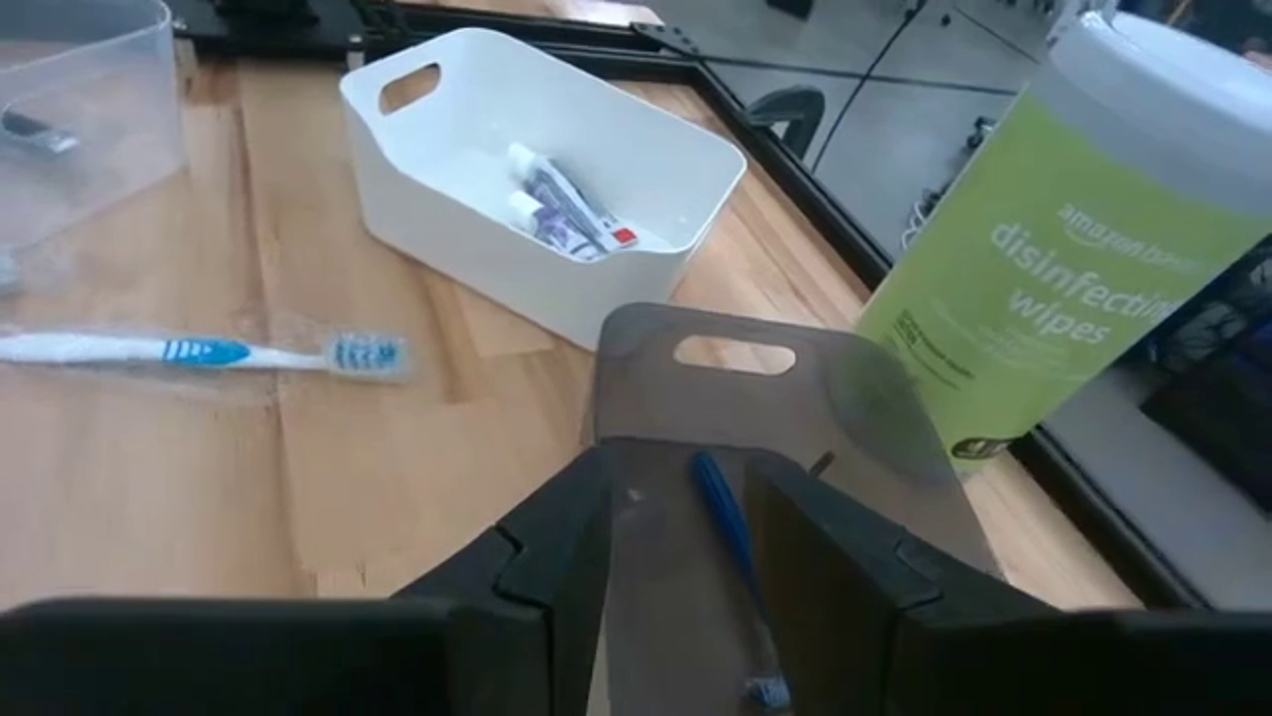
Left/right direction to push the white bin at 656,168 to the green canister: right.
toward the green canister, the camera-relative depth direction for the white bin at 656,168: closer
